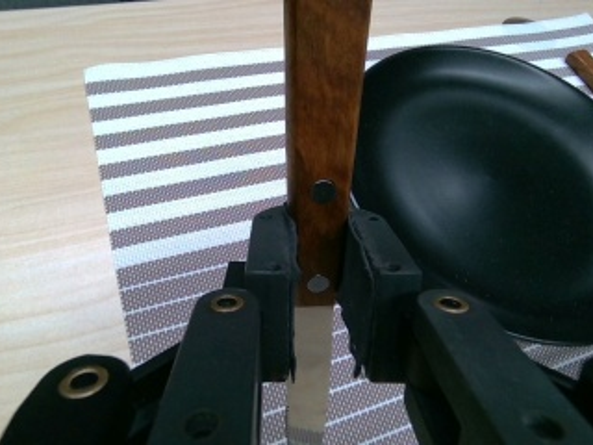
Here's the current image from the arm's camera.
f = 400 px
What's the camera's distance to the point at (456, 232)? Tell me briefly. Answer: The scene depth at the point at (456, 232) is 23.9 cm.
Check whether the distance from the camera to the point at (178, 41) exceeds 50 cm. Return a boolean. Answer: false
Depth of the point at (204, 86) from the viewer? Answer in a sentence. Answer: Seen from the camera, the point at (204, 86) lies at a depth of 27.4 cm.
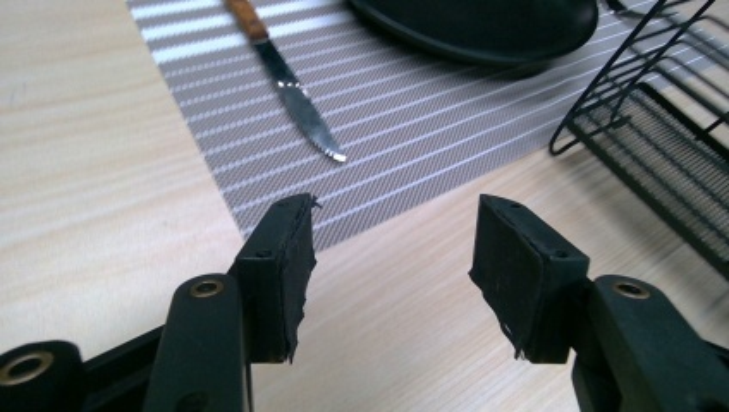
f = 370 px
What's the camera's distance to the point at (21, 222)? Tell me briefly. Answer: The scene depth at the point at (21, 222) is 16.3 cm.
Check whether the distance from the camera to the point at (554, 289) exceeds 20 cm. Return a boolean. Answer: false
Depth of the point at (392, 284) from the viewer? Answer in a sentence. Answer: Seen from the camera, the point at (392, 284) lies at a depth of 17.4 cm.
